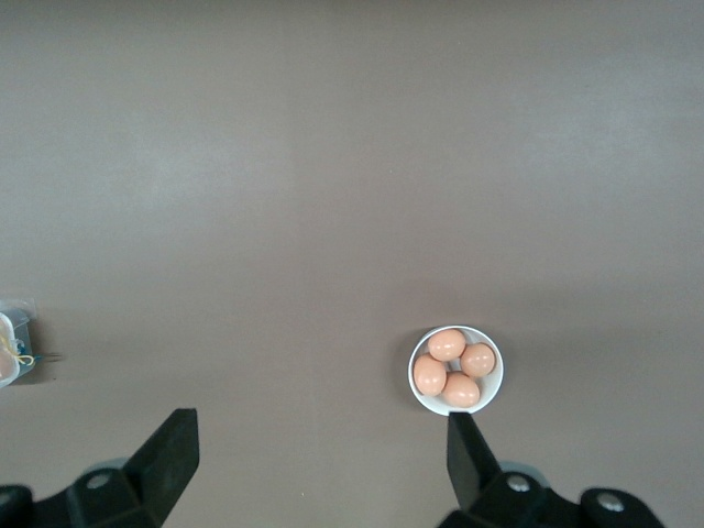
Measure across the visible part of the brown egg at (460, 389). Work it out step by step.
Real size ≈ 4.2 cm
Opposite edges: (446, 385), (479, 396)
Size in pixels = sqrt((479 - 446)^2 + (396 - 385)^2) = 35 px
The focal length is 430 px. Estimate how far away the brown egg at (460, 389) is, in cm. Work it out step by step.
Depth = focal length * real size / size in pixels = 430 * 4.2 / 35 = 51.6 cm
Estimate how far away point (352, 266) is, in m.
0.562
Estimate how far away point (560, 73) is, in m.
0.525
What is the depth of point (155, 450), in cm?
12.0
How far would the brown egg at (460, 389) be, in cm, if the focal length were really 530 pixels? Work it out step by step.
Depth = focal length * real size / size in pixels = 530 * 4.2 / 35 = 63.6 cm
